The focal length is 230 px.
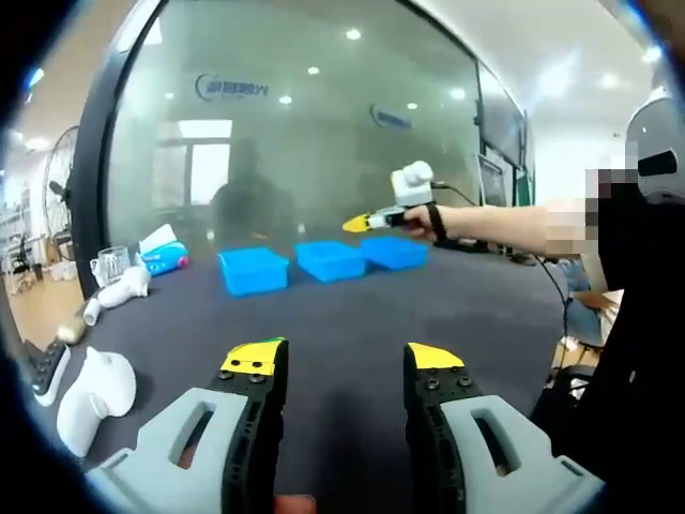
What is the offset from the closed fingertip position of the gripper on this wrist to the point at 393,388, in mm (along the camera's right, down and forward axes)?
(43, 79, 56)

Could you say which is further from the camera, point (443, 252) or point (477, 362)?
point (443, 252)

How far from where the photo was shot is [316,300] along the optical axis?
0.373 m

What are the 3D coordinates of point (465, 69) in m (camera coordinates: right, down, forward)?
(0.822, -1.284, 1.079)

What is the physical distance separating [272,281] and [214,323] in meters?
0.144

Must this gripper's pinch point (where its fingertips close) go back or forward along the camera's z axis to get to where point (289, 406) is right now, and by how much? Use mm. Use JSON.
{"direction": "forward", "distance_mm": 29}

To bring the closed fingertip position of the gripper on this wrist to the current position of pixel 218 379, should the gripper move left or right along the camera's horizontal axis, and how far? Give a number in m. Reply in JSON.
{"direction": "left", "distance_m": 0.047}

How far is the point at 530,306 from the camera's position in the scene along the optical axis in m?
0.314

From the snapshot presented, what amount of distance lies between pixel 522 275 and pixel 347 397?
1.889ft

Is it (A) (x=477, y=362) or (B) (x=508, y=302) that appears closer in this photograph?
(A) (x=477, y=362)

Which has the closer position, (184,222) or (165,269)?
(165,269)

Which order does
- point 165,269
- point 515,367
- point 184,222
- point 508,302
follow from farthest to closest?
1. point 184,222
2. point 165,269
3. point 508,302
4. point 515,367

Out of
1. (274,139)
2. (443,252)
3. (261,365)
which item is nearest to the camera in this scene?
(261,365)

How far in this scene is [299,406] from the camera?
0.155m

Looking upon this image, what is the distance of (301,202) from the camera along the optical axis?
0.706 metres

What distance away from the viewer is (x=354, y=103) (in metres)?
0.726

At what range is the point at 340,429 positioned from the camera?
0.435 ft

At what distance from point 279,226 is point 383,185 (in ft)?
1.445

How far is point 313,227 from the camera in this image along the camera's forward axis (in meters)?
0.746

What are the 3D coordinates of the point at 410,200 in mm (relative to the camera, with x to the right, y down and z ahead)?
(106, -85, 383)

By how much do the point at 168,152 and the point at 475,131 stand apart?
1665 millimetres

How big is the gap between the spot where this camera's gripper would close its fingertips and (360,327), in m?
0.177

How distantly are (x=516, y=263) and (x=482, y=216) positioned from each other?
1.441 feet

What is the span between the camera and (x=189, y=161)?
48.5 cm

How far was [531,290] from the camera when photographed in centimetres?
38.4

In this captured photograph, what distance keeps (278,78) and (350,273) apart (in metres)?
0.651

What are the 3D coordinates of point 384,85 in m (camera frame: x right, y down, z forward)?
(0.148, -0.696, 0.776)
